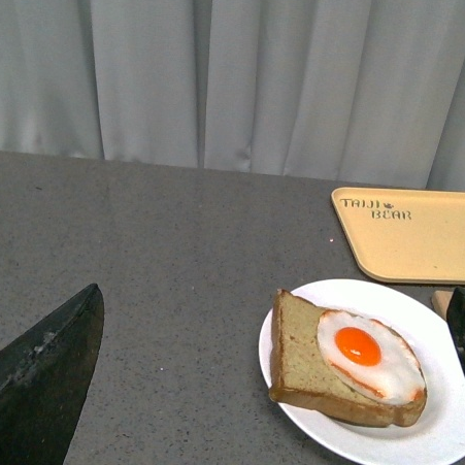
Say whether the plate at pixel x=394, y=444 is less than 52 centimetres from the pincer tips.
Answer:
yes
